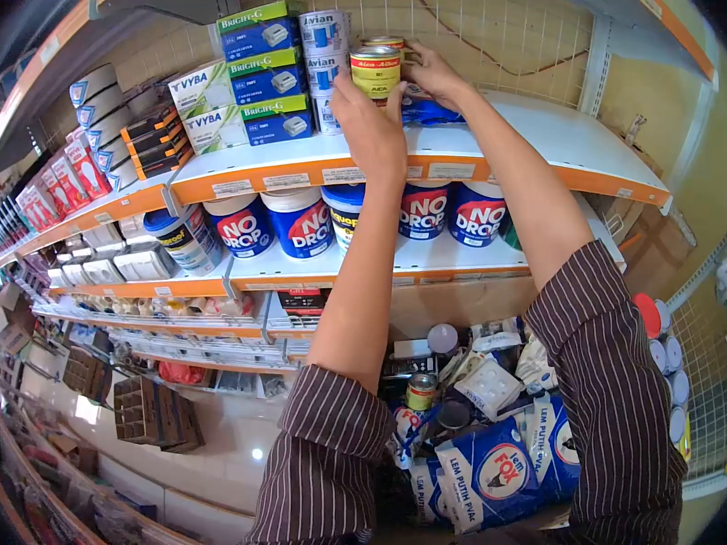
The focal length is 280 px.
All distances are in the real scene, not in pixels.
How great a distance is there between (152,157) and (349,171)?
311 millimetres

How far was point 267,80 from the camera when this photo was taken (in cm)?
27.0

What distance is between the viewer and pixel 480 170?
0.30 metres

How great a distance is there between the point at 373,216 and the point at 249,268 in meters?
0.34

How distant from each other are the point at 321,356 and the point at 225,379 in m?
1.36

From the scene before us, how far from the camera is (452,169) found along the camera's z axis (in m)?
0.31

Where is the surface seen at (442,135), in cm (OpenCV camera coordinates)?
(9.9, -17.2, 31.4)

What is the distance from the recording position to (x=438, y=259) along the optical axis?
0.49m

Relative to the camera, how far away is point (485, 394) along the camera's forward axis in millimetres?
447

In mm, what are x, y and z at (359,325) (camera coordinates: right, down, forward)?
(-3, 38, 200)

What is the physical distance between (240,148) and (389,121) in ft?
0.74

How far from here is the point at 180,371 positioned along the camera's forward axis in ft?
3.53

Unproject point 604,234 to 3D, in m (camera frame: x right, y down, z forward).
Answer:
(0.624, -0.101, 0.522)

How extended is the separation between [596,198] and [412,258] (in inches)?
24.16

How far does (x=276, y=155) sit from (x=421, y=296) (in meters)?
0.31

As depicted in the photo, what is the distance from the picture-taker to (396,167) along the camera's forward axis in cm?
25.2

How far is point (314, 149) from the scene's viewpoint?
0.34 meters

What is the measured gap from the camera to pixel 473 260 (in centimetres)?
47.7

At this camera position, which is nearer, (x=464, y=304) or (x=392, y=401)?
(x=464, y=304)
